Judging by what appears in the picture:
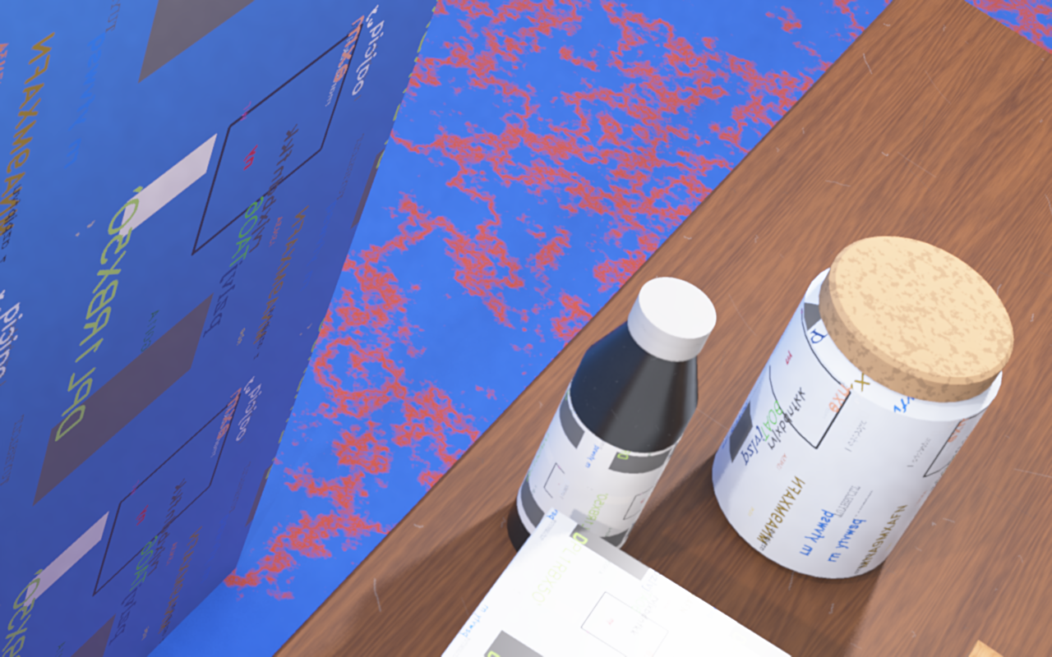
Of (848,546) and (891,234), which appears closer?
(848,546)

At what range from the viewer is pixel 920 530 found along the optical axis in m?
1.04

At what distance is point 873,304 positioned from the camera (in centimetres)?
92.7

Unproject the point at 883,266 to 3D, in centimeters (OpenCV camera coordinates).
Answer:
(14.2, -2.5, 94.5)

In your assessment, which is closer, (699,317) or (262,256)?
(699,317)

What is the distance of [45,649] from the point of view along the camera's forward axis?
162.9 cm

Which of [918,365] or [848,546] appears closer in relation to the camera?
[918,365]

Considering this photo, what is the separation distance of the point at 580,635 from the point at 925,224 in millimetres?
403

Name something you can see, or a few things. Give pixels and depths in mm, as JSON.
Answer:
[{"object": "bottle", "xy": [620, 417], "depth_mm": 889}]

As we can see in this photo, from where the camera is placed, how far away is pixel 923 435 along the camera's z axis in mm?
929

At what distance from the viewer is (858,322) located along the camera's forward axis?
91.7 cm

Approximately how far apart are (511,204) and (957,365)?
147.4 cm

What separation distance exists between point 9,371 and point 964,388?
56.7cm

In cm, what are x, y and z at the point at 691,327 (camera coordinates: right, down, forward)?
(6.1, 0.0, 87.2)

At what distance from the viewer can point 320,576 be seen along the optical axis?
1989 millimetres

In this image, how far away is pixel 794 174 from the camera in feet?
3.87

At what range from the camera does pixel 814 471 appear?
953 millimetres

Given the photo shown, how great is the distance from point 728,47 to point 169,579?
1111mm
